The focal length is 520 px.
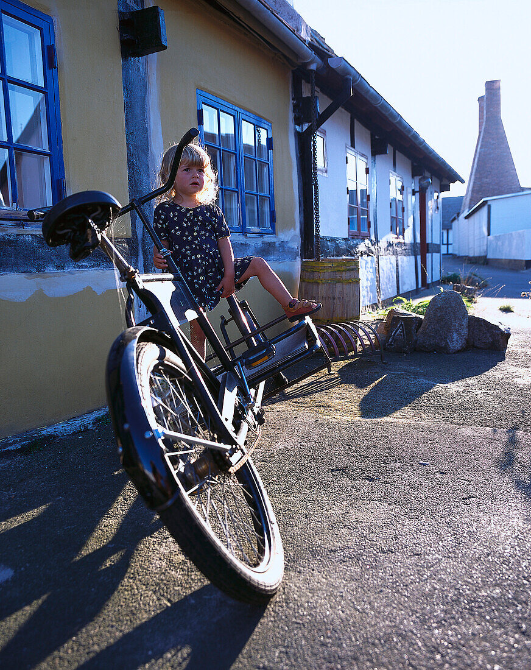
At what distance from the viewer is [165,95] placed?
4062 millimetres

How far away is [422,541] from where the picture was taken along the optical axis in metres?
1.78

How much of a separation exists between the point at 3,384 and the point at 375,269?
775 cm

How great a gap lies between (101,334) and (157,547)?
77.5 inches

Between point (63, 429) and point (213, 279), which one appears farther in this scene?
point (63, 429)

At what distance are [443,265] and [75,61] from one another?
31964 millimetres

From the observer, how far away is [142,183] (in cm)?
385

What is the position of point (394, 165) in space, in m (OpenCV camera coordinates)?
(2.85, -3.72, 11.34)

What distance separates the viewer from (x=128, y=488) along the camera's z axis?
2.26 meters

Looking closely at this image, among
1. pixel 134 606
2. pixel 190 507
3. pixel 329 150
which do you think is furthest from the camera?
pixel 329 150

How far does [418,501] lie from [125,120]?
10.3 feet

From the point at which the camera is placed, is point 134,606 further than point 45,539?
No

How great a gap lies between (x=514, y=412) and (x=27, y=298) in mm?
3009

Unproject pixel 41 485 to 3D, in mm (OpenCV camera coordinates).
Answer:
(-1015, 682, 2330)

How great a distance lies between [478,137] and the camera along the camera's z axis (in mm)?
44406

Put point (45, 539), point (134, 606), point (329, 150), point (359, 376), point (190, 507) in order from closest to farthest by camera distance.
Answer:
point (190, 507), point (134, 606), point (45, 539), point (359, 376), point (329, 150)

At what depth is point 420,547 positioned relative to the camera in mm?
1737

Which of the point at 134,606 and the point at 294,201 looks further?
the point at 294,201

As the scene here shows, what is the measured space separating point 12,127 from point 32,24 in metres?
0.62

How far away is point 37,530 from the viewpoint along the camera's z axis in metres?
1.93

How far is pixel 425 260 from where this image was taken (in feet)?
48.6

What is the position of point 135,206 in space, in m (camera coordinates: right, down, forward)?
(-0.45, -0.44, 1.78)

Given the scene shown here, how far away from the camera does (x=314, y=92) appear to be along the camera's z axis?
6129 mm
